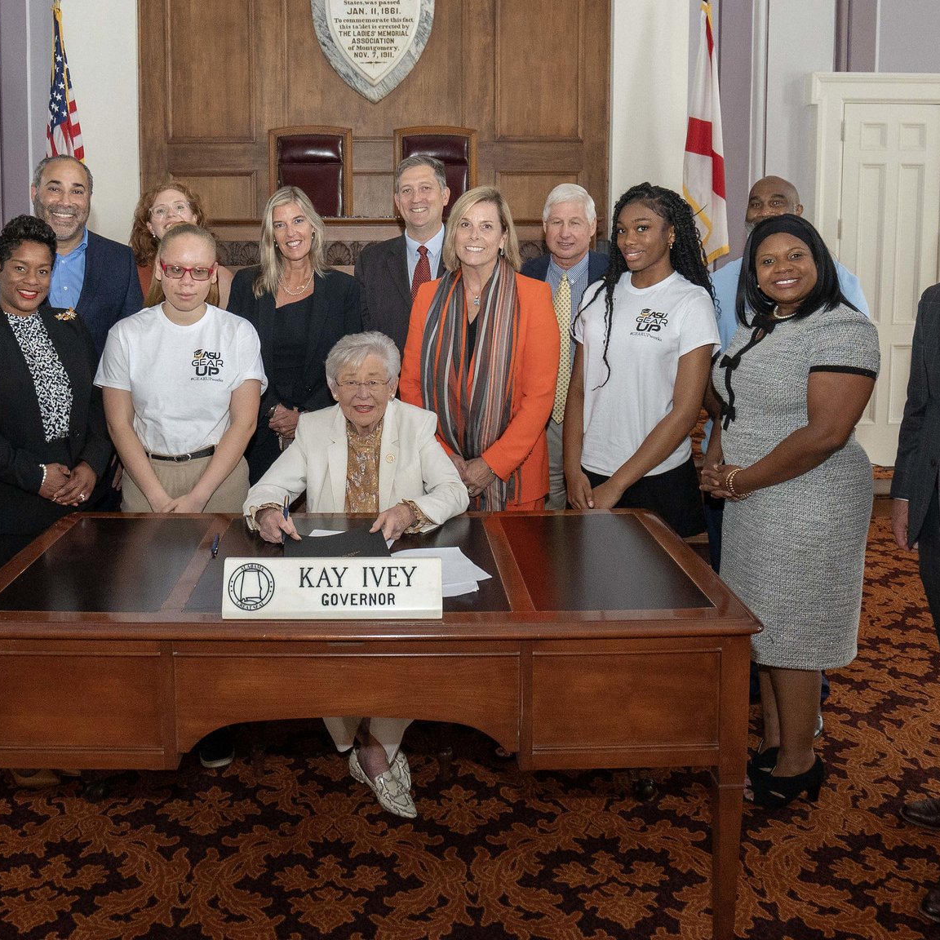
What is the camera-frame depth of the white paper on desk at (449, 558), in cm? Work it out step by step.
Opposite edges: (391, 555), (490, 578)
True size parallel to the image plane: about 20.6 cm
Apparent size = sqrt((490 - 391)^2 + (578 - 555)^2) = 102 px
Focal length: about 1110 px
Depth = focal length * true size / apparent size = 1110 * 20.6 / 102 = 224.2 cm
